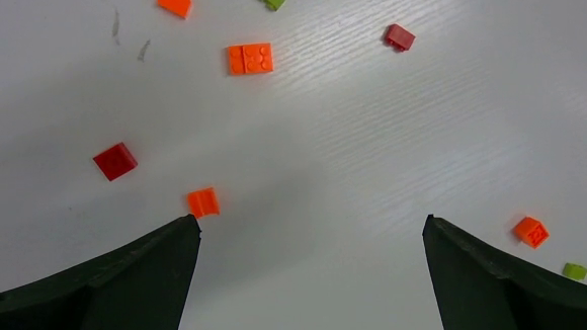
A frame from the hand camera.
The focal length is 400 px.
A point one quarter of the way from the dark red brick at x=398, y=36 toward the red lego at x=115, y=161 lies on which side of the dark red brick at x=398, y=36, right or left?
left
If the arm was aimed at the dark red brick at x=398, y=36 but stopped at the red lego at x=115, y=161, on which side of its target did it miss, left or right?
left
